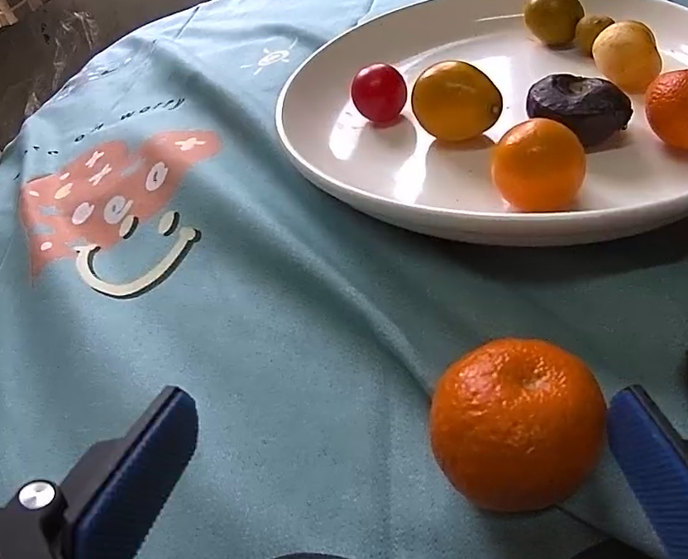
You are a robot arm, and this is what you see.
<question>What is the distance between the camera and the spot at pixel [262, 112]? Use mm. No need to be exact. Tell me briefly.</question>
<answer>I'd estimate 283 mm.</answer>
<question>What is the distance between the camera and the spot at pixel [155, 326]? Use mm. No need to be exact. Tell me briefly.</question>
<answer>I'd estimate 204 mm.</answer>
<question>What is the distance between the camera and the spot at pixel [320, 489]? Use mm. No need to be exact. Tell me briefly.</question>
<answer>I'd estimate 142 mm.</answer>
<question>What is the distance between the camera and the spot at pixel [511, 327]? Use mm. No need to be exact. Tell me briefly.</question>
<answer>I'd estimate 160 mm.</answer>
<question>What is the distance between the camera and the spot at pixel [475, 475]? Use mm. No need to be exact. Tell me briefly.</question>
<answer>I'd estimate 107 mm.</answer>
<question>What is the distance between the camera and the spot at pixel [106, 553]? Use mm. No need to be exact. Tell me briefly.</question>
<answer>I'd estimate 71 mm.</answer>
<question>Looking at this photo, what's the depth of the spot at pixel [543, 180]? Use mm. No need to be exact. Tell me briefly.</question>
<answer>It's roughly 166 mm from the lens.</answer>
